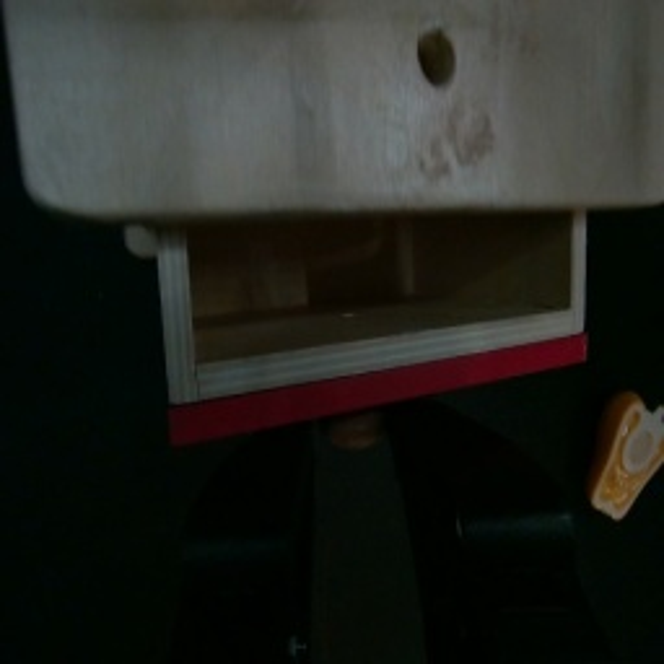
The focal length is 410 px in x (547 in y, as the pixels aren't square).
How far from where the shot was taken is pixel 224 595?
0.070 metres
